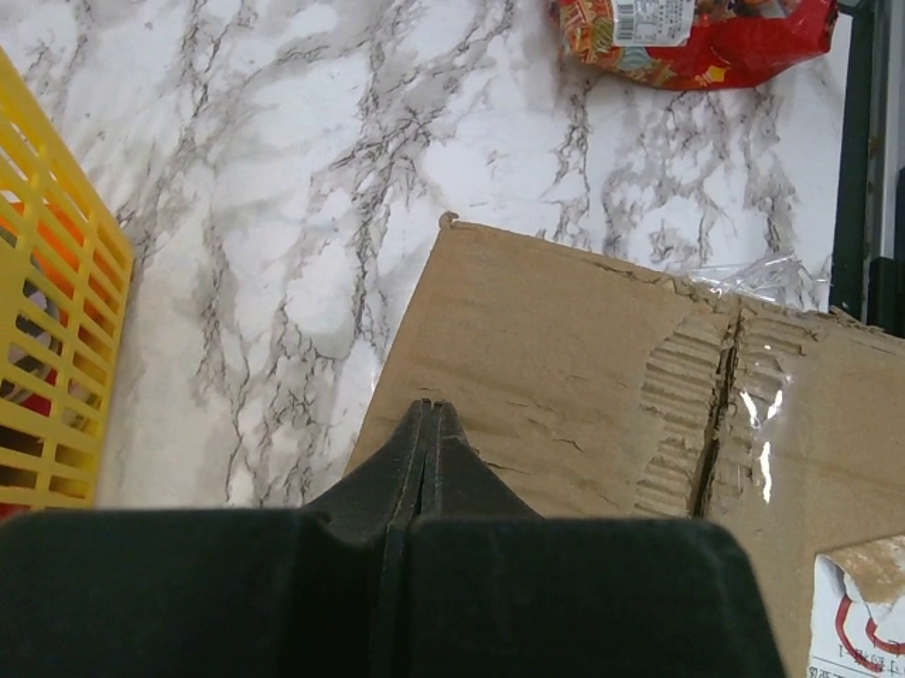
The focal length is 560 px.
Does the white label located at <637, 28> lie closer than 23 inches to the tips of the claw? Yes
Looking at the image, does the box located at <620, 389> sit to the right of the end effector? Yes
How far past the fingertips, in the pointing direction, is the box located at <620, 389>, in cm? 0.8 centimetres
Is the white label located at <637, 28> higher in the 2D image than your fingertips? Yes
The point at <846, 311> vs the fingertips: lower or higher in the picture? Higher
